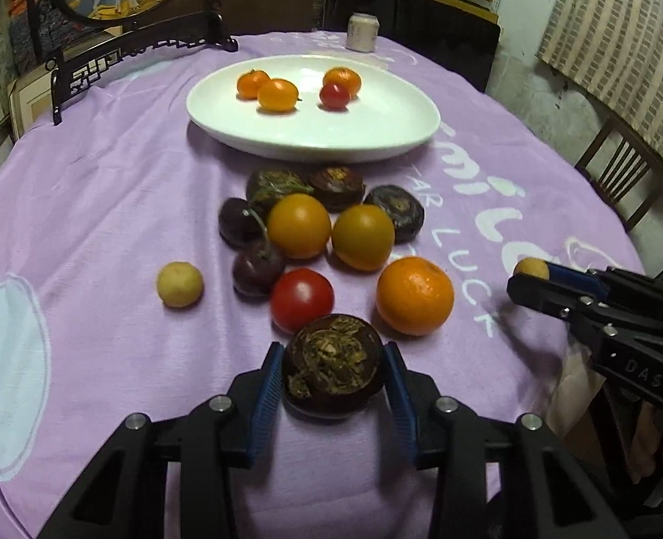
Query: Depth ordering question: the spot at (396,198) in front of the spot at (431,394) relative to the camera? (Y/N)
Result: N.
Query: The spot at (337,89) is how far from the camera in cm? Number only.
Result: 26.2
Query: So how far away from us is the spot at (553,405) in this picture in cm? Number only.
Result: 12.1
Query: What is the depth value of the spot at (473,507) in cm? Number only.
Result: 3.7
